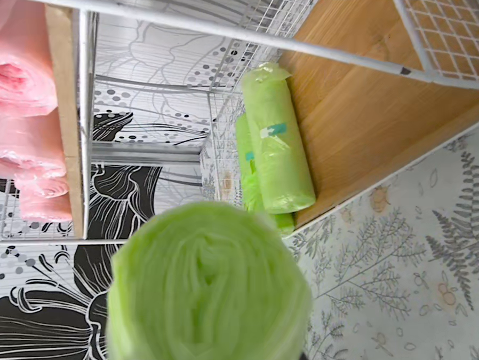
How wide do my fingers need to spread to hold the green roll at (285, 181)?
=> 50 mm
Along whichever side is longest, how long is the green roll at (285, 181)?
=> 160 mm
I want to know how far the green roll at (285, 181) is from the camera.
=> 365 mm
